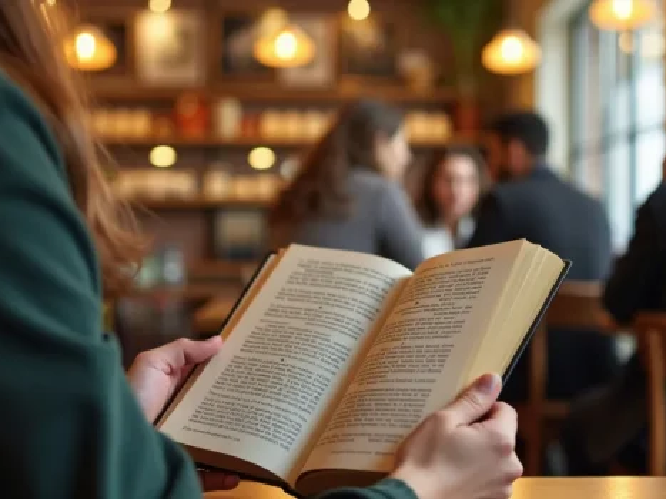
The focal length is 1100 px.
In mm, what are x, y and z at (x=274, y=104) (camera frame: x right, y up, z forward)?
(-435, 1077, 8183)

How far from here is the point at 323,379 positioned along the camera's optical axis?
3.32 feet

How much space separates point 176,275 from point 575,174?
2.80 meters

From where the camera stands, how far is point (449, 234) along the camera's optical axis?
490 centimetres

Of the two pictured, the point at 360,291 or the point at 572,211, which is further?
the point at 572,211

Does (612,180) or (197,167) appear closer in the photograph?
(612,180)

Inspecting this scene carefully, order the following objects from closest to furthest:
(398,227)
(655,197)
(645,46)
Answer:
(655,197) < (398,227) < (645,46)

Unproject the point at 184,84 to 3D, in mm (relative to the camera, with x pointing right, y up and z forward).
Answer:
(-1096, 1217, 8133)

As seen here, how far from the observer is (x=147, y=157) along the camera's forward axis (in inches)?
323

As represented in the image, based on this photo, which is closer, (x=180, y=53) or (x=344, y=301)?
(x=344, y=301)

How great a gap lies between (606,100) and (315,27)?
241 centimetres

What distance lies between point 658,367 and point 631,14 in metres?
2.67

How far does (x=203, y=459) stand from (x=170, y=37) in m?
7.36

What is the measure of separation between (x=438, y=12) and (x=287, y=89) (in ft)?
4.01

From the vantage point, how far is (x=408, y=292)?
1042 mm

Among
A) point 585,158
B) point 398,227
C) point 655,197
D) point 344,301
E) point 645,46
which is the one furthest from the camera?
point 585,158

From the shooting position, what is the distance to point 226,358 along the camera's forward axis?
3.56 ft

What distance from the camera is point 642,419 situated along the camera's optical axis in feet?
8.35

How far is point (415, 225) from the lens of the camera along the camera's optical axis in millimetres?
3440

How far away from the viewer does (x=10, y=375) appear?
68 centimetres

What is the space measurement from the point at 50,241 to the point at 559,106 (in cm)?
724

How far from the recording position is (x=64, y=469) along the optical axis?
0.70 metres

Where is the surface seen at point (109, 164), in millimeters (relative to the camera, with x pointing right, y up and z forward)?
(-231, 87, 1134)
